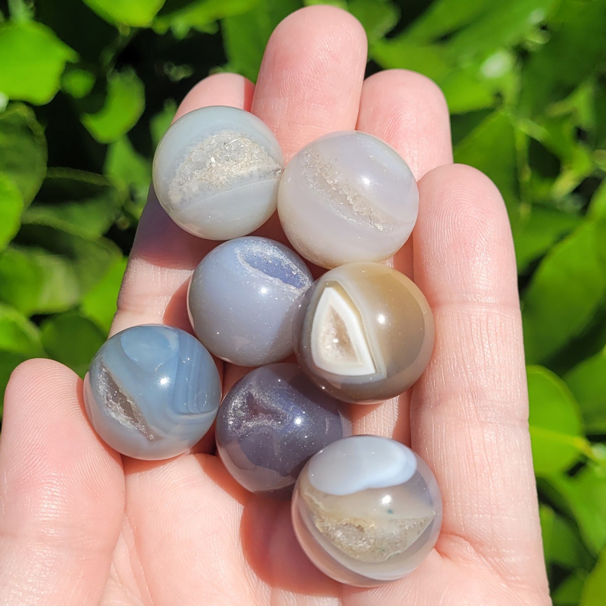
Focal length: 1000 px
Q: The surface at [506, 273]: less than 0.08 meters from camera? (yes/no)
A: no
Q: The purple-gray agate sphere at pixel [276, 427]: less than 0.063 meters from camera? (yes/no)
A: no
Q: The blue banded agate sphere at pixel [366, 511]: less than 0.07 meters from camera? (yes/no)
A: no
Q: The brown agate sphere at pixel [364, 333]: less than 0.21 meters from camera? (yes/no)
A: yes
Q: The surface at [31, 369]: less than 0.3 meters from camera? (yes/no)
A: yes
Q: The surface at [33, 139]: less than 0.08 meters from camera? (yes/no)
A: no
